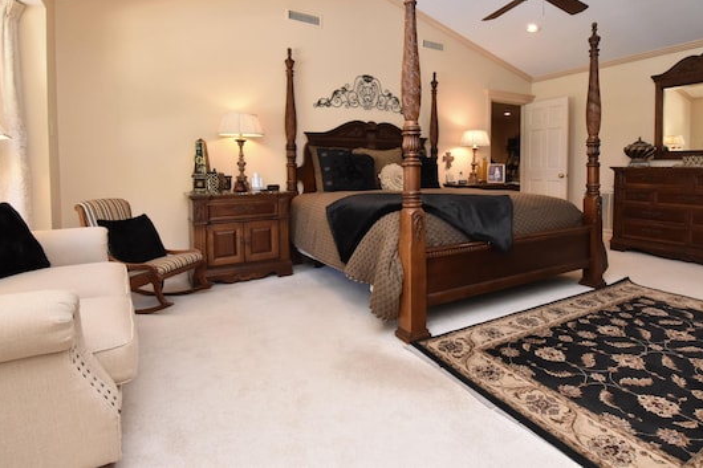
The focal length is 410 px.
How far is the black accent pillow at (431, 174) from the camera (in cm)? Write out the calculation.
Opposite edges: (430, 156), (430, 188)
Physical size ≈ 37.4 cm
Size in pixels = 188 - 156 = 32 px
Depth = focal length * physical size / size in pixels = 410 * 37.4 / 32 = 479.2 cm
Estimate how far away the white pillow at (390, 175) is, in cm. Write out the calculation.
Opposite edges: (392, 163), (392, 191)
Physical size ≈ 30.3 cm
Size in pixels = 191 - 163 = 28 px
Depth = focal length * physical size / size in pixels = 410 * 30.3 / 28 = 443.7 cm
